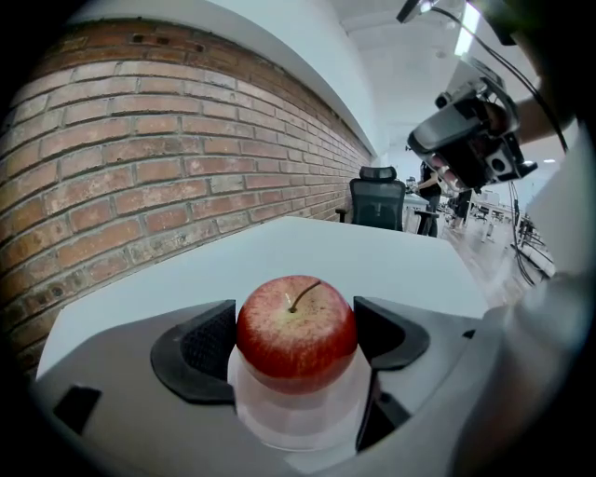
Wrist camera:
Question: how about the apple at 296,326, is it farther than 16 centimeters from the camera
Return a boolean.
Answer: false

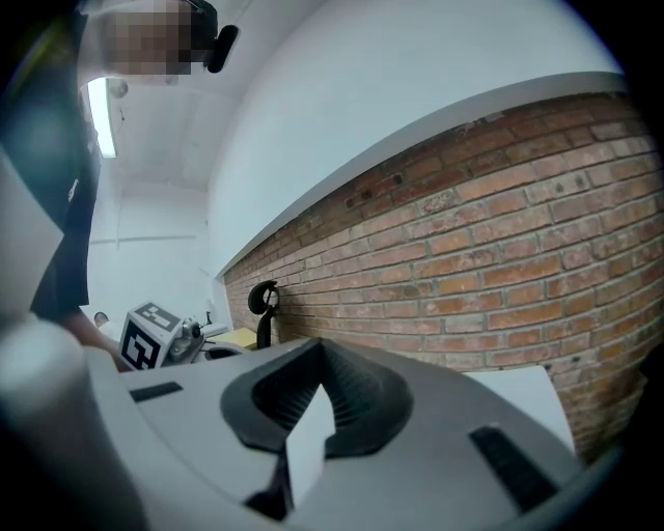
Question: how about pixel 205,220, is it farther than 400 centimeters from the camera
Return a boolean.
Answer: false

